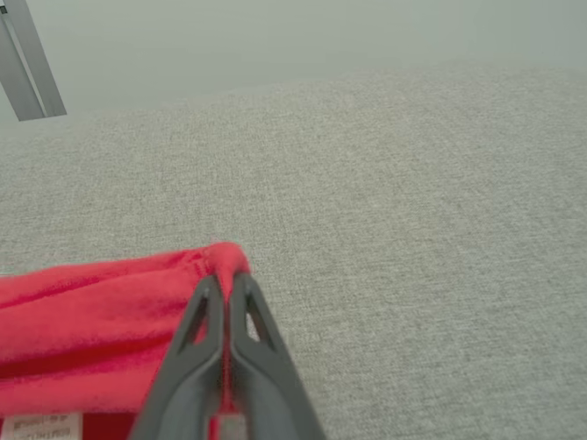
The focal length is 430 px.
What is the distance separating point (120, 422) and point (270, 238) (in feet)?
0.347

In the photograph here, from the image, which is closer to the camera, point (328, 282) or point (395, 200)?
point (328, 282)

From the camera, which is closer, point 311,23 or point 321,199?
point 321,199

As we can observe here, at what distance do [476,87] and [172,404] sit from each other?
13.37 inches

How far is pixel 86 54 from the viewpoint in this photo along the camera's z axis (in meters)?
0.579

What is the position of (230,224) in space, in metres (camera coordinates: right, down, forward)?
(-0.031, 0.002, 0.210)

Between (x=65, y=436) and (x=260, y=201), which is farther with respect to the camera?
(x=260, y=201)

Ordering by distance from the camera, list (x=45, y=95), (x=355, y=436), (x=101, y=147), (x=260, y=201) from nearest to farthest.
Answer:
(x=355, y=436)
(x=260, y=201)
(x=101, y=147)
(x=45, y=95)

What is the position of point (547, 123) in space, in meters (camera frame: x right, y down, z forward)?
(0.152, -0.058, 0.298)

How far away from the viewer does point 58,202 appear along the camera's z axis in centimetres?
22.3

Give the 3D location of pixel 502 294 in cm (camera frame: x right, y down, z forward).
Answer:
(7.9, 2.9, 18.3)

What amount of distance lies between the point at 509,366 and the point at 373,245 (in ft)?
0.226

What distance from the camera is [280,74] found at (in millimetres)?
655

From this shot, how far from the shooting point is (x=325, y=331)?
163 millimetres

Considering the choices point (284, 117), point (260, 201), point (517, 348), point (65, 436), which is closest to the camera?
point (65, 436)

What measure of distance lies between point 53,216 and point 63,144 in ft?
0.314

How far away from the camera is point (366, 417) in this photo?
140 mm

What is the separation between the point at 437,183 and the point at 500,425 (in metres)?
0.128

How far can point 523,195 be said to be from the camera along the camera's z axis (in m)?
0.234

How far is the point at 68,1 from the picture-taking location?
0.535 metres

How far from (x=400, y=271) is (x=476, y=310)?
0.101 feet

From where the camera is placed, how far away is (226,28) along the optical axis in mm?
602

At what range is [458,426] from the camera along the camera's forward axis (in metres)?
0.140
